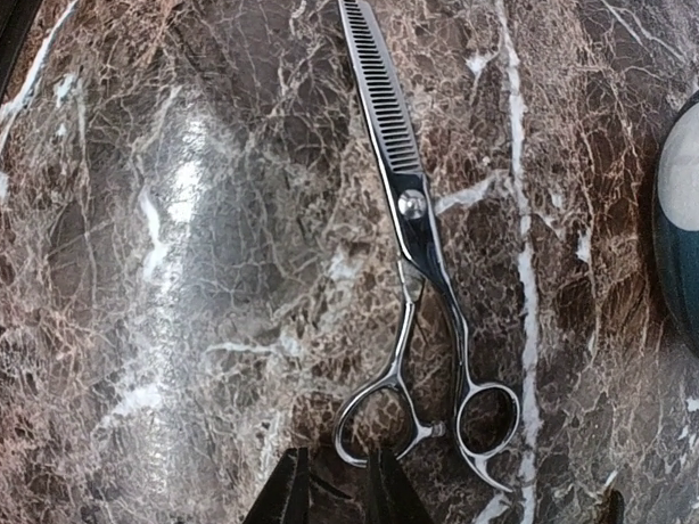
### How far does the surface at 41,450 lie from the point of view of this shot? A rough figure will do. Write numbers in words.
Four inches.

### In three-dimensional space, how far apart are the surface at 180,153 and the surface at 215,214? A rough figure will do. Write numbers in words.
One inch.

### If I'm looking through this camera, how far away is the surface at 463,217? A rough figure will do. Write numbers in words.
Four inches.

### Find the real distance, not the image one, between the surface at 108,190 and the surface at 298,329. A rough figure will do. Write numbers in words.
Three inches.

### Checking: how far is the surface at 180,153 from my camera right now? A rough figure will do. Write numbers in words.
Four inches.

### If I'm looking through this camera, how far away is the surface at 108,190? A rough figure will do. Write numbers in words.
Four inches.

